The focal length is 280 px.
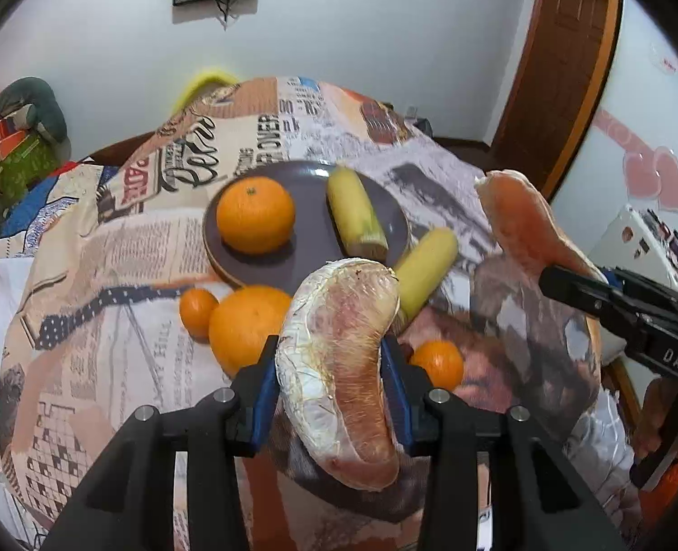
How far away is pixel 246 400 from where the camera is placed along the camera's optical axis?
7.6cm

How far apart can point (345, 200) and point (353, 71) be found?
1.49 meters

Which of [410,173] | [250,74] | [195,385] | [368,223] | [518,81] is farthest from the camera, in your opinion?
[518,81]

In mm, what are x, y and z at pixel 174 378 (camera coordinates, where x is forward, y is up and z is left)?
(148, -67, 106)

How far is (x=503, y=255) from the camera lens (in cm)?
29.1

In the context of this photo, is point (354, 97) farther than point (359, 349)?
Yes

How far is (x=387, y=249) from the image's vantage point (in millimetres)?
227

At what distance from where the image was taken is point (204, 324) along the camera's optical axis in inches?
6.34

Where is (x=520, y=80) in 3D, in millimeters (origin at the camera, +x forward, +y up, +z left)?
(1368, 1467, -1385)

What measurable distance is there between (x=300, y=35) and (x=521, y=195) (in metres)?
1.50

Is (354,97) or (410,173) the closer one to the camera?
(410,173)

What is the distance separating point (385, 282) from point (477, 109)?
7.630ft

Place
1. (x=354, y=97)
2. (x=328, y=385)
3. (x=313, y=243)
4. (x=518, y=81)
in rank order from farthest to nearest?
(x=518, y=81), (x=354, y=97), (x=313, y=243), (x=328, y=385)

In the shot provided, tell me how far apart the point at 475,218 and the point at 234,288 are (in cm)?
30.4

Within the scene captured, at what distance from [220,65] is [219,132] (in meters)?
1.02

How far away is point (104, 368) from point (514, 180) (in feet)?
0.89

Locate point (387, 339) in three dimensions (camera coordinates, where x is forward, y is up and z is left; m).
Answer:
(0.113, -0.027, -0.020)

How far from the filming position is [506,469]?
50 mm

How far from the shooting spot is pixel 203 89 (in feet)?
3.38

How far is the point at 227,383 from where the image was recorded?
15.6 cm

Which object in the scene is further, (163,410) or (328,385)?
(163,410)

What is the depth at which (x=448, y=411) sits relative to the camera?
0.225 feet

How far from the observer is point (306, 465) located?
12.7cm
